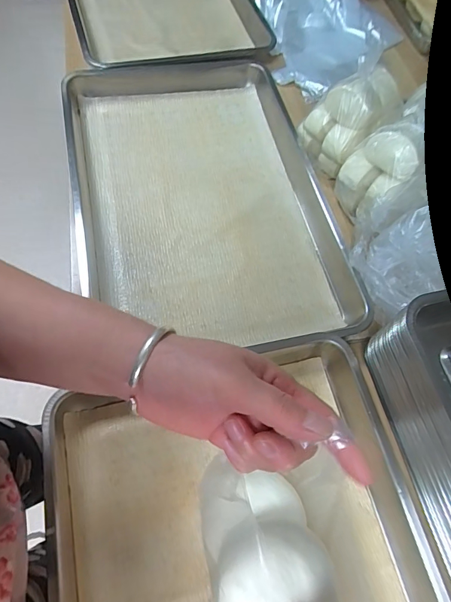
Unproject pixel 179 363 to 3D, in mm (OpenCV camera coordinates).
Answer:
(-26, 35, 220)

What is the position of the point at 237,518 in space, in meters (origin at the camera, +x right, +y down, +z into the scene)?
(0.011, 0.196, 0.354)

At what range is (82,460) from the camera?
47.0cm

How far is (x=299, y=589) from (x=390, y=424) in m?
0.300

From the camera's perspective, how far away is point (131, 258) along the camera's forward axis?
61.1 centimetres

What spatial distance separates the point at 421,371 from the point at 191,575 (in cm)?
35.7

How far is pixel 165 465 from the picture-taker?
0.486 m

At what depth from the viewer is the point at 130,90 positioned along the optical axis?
750 millimetres

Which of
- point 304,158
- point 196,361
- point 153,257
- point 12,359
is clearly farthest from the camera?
point 304,158

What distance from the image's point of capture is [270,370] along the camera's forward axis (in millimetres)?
236

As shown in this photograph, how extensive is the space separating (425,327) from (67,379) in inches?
15.89

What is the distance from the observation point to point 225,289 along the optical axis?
60.3 cm

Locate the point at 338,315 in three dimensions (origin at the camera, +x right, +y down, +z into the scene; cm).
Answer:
(17.2, 2.2, 59.9)

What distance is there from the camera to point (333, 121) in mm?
652

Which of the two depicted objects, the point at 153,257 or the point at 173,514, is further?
the point at 153,257

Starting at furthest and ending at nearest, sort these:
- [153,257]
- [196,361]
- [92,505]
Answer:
[153,257]
[92,505]
[196,361]

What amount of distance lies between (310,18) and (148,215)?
2.121ft

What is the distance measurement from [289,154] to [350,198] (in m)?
0.151

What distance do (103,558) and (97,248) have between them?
0.408 metres

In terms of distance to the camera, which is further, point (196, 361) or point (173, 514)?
point (173, 514)

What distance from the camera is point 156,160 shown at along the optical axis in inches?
27.91

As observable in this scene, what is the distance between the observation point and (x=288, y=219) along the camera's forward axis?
668 mm

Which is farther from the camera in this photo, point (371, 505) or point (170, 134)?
point (170, 134)
